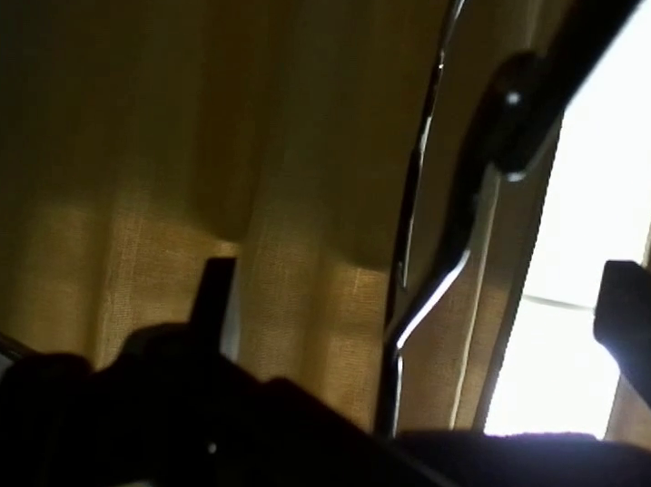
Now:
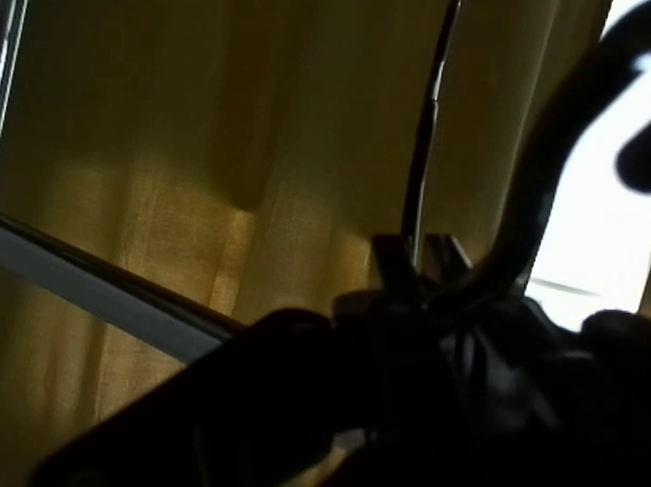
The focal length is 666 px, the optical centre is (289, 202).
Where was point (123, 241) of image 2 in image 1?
[107, 281]
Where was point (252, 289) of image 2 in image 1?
[242, 324]
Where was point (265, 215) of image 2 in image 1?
[251, 248]
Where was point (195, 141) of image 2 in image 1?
[176, 174]
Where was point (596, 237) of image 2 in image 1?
[586, 251]
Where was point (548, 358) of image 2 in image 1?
on the gripper
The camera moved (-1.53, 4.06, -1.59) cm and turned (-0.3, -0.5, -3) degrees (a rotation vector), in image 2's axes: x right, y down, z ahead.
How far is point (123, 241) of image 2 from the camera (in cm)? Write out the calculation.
Match in image 1: (107, 281)
Lens distortion: small
Without the rotation = (107, 281) rotated by (0.3, 0.5, 3) degrees = (110, 268)
Shift in y = 268 - 241 = 27 px
Pixels from centre = 268 - 202 = 66 px
Depth = (focal length · move down - pixels from centre · move ahead) / shift = (666 · 4.06 - 66 · (-1.59)) / 27 = (2703.96 - (-104.94)) / 27 = 2808.9 / 27 = 104.0 cm
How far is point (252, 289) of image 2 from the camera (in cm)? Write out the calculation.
Match in image 1: (242, 324)
Lens distortion: small
Without the rotation = (242, 324) rotated by (0.3, 0.5, 3) degrees = (242, 318)
Shift in y = 318 - 289 = 29 px
Pixels from centre = 318 - 202 = 116 px
Depth = (focal length · move down - pixels from centre · move ahead) / shift = (666 · 4.06 - 116 · (-1.59)) / 29 = (2703.96 - (-184.44)) / 29 = 2888.4 / 29 = 99.6 cm
